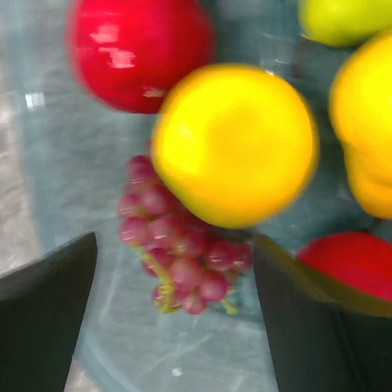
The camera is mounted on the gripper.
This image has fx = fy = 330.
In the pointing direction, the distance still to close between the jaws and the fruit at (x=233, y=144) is 25 mm.
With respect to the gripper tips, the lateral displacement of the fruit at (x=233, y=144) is 25 mm to the right.
